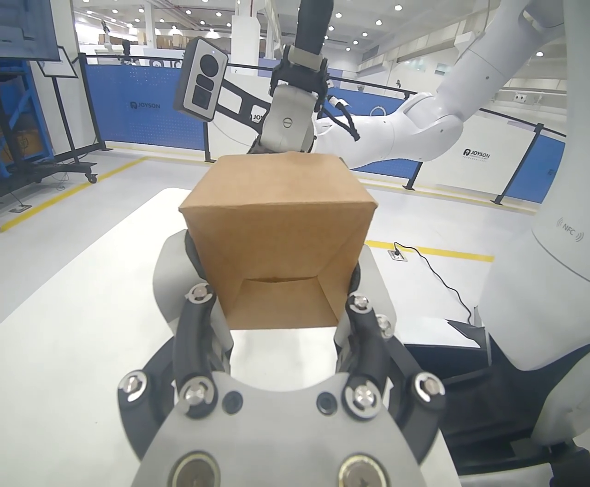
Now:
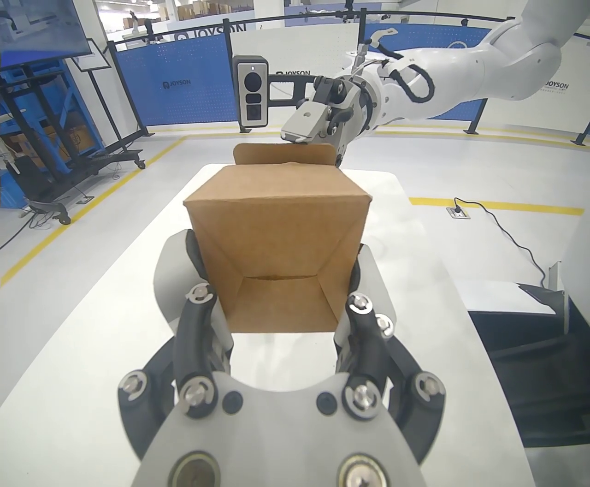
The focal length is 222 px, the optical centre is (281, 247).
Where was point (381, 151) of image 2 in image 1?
hidden
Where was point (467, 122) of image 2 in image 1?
[405, 180]
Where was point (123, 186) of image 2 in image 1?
[68, 197]
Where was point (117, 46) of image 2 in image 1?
[88, 59]
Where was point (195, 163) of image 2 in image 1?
[154, 184]
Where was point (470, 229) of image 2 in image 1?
[408, 271]
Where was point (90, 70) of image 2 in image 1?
[55, 76]
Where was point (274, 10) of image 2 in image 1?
[249, 59]
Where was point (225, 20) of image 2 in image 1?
hidden
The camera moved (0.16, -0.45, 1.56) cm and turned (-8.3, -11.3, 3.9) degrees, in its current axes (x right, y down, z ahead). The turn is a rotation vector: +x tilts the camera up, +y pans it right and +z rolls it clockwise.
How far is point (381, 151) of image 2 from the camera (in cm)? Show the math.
In image 1: hidden, so can't triangulate
Depth: about 230.1 cm
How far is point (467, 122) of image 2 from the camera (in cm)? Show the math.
In image 1: (405, 180)
Lens distortion: too large to triangulate
Depth: about 255.0 cm
